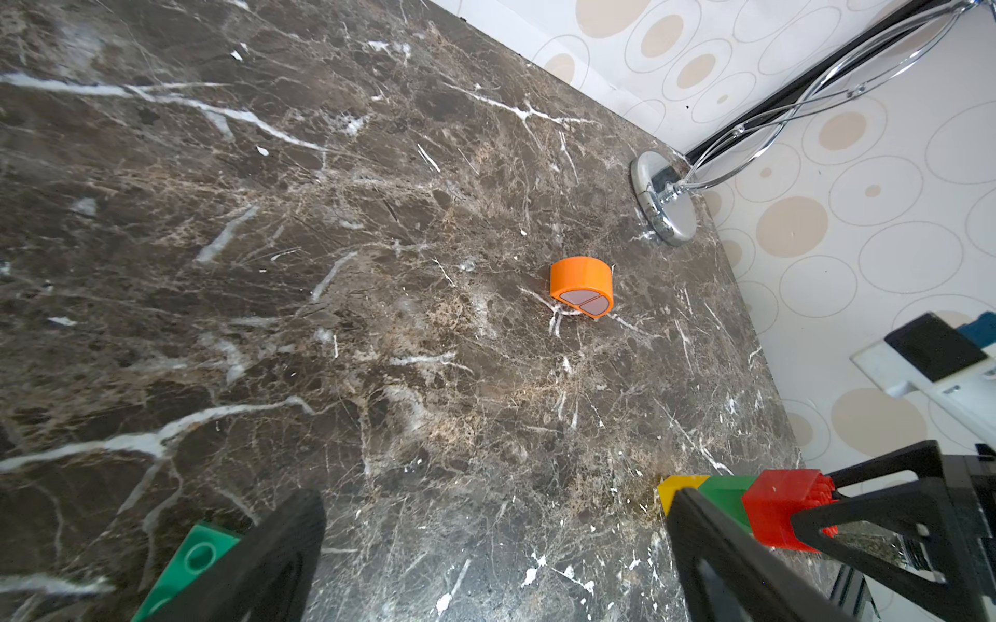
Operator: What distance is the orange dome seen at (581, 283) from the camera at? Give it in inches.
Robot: 12.1 inches
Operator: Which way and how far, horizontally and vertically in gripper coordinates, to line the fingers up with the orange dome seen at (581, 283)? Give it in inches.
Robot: 3.1 inches to the right, then 1.2 inches down
